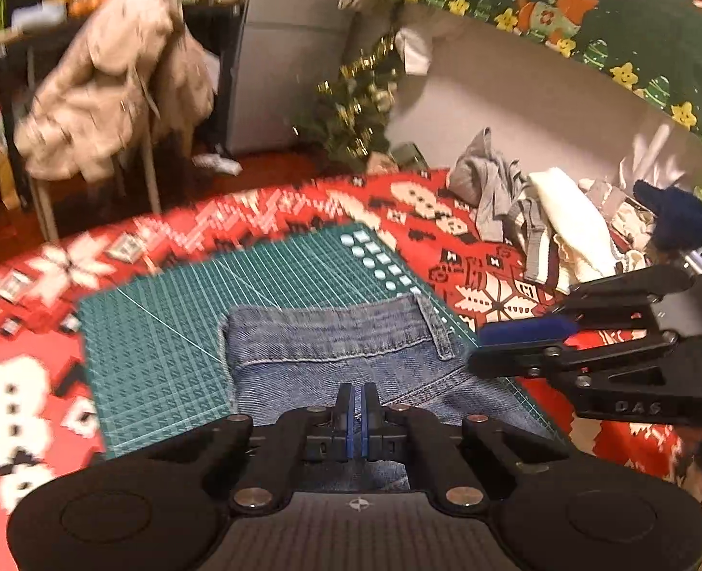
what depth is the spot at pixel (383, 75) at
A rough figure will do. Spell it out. One hundred twenty-six centimetres.
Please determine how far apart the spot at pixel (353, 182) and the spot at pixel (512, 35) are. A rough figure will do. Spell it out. Ninety-four centimetres.
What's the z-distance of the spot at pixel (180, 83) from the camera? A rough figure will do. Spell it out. Seventy-eight centimetres.
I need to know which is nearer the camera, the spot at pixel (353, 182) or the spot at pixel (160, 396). The spot at pixel (160, 396).
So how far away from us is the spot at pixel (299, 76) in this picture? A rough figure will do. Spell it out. One hundred thirty-eight centimetres.
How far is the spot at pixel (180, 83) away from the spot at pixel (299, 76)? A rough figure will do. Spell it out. Seventy-five centimetres.
